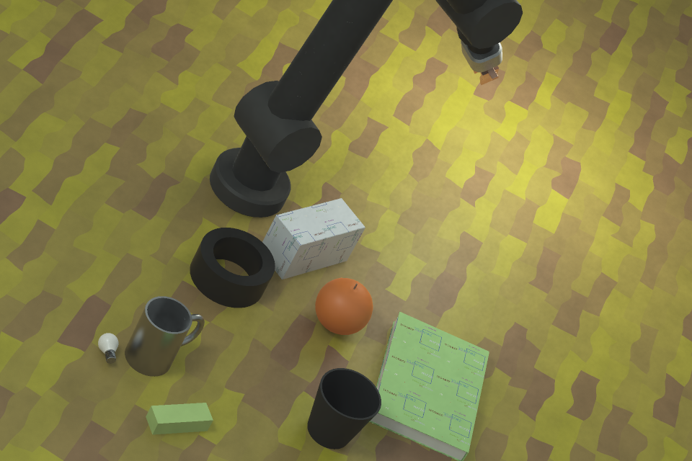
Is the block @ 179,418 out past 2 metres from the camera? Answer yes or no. Yes.
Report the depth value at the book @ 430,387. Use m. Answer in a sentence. The distance between the lens and the book @ 430,387 is 2.82 metres.
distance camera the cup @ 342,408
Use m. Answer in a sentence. From the look of it, the cup @ 342,408 is 2.73 metres from the camera.
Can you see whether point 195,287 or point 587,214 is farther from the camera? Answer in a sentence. Measured from the camera, the farther of point 195,287 and point 587,214 is point 587,214.
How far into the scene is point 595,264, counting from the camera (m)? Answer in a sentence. From the look of it, point 595,264 is 3.21 metres from the camera.
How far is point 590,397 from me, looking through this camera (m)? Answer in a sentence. Point 590,397 lies at roughly 2.98 metres from the camera.
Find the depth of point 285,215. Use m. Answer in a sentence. Point 285,215 has a depth from the camera of 2.88 metres.
